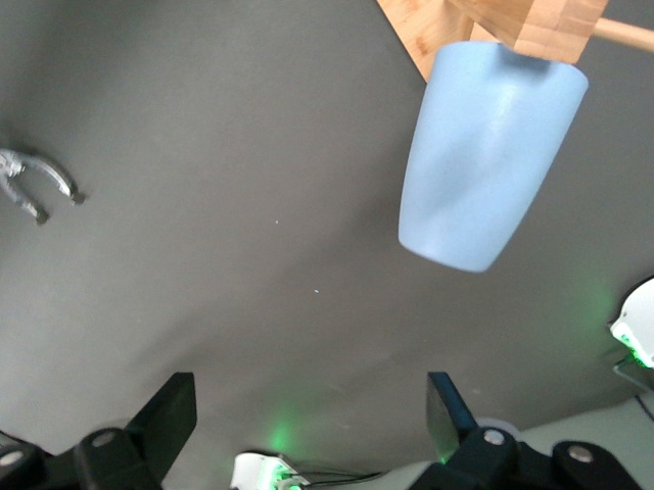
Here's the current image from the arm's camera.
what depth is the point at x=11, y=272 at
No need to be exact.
About 0.82m
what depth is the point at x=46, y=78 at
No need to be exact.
About 0.56m
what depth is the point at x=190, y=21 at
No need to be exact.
About 0.49m
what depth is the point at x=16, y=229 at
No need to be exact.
About 0.74m
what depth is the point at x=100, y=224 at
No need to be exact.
About 0.70m
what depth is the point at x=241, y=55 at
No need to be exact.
About 0.50m
